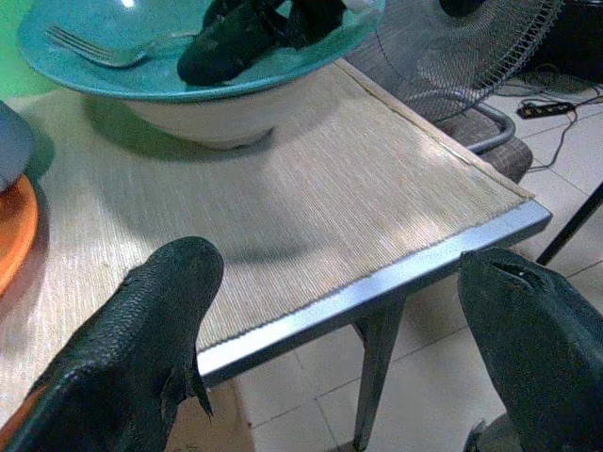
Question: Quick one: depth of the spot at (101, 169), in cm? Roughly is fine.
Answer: 26 centimeters

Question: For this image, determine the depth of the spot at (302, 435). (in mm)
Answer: 747 millimeters

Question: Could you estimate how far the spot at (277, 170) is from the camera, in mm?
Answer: 256 millimeters

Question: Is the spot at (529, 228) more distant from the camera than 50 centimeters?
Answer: no

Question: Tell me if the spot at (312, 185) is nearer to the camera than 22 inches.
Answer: yes

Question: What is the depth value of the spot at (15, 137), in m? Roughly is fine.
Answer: 0.24 meters

